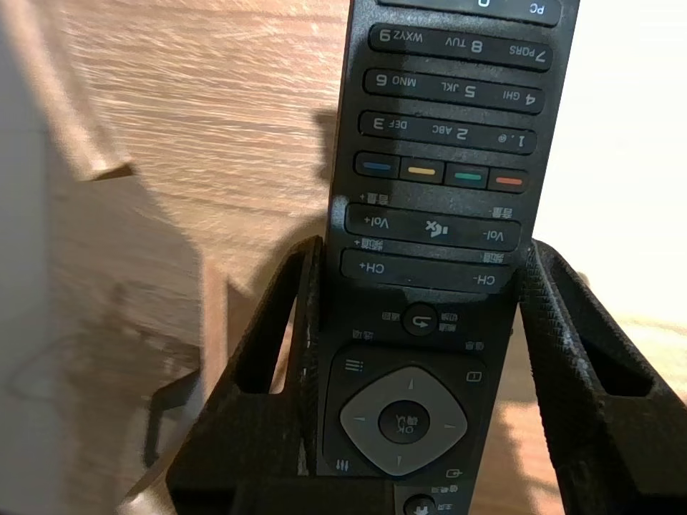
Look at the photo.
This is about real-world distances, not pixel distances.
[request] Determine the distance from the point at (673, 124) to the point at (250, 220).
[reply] ~0.152 m.
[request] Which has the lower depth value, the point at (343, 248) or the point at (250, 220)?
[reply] The point at (343, 248).
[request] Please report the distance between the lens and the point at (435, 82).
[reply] ~0.089 m.
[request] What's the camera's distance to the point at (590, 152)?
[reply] ~0.143 m.
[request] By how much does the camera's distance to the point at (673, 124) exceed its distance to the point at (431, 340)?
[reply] ~0.035 m.
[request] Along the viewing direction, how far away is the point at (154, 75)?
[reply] ~0.188 m.
